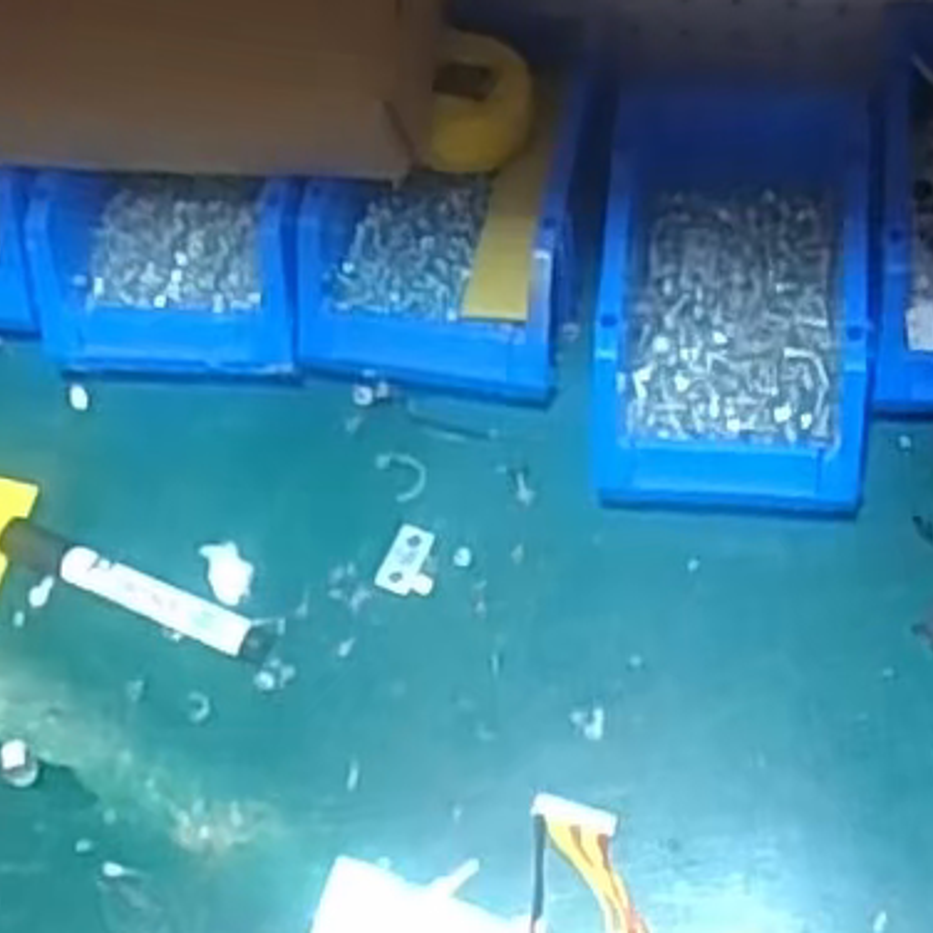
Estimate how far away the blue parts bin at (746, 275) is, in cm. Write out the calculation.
Opposite edges: (738, 87), (726, 508)
Physical size ≈ 19.1 cm
Apparent size = √((738 − 726)² + (508 − 87)²) = 421 px
Focal length ≈ 1560 px
Depth = focal length × physical size / apparent size = 1560 × 19.1 / 421 = 70.8 cm
